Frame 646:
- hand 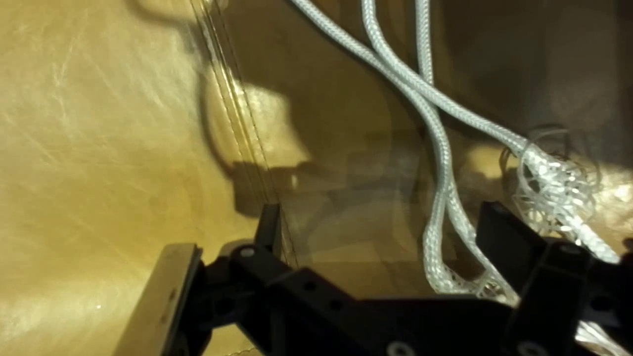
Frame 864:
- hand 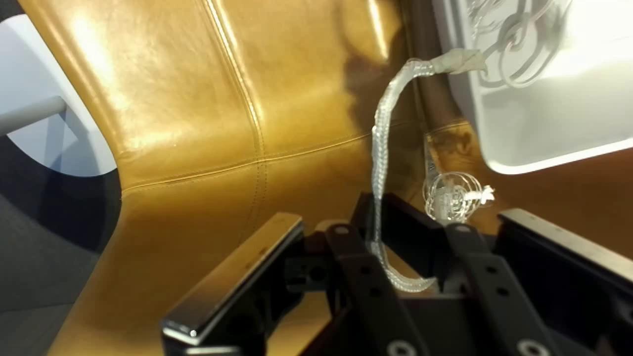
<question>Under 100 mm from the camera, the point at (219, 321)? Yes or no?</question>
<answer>yes</answer>
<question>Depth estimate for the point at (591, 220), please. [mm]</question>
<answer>approx. 298 mm</answer>
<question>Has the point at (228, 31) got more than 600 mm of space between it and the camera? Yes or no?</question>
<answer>no</answer>
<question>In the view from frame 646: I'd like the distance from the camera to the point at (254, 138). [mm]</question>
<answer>approx. 191 mm</answer>
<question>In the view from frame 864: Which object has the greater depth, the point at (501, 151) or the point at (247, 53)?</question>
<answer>the point at (247, 53)</answer>
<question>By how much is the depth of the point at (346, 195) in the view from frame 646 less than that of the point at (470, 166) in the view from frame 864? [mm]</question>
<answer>183 mm</answer>
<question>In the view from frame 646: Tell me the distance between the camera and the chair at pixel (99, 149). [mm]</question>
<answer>approx. 194 mm</answer>
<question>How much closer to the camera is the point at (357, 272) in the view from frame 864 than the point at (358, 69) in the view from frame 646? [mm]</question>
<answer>84 mm</answer>
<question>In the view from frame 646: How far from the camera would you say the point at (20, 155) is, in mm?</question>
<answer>approx. 194 mm</answer>
